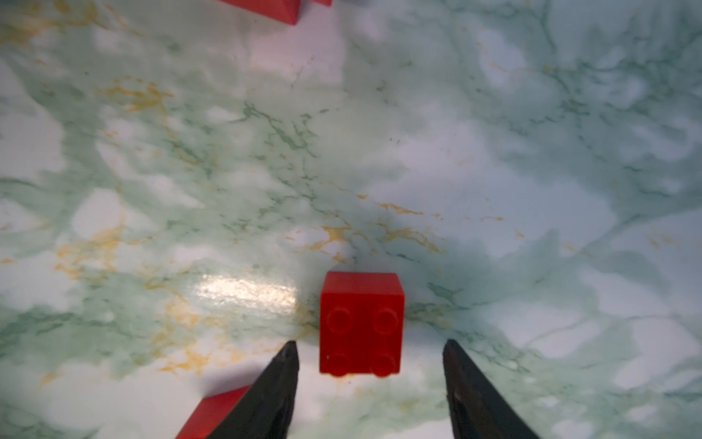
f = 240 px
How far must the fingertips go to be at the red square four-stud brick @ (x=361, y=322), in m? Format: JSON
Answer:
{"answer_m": 0.014}
